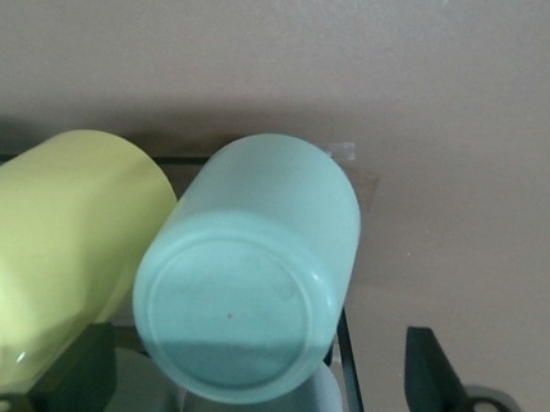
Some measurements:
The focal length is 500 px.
Which way across the photo must the light blue cup near [242, 278] be dragged so that it reaches the yellow cup near [1, 271]? Select right or left.
A) left B) right

A) left

Does the light blue cup near [242, 278] have a width smaller than 3 centimetres?
A) No B) Yes

A) No

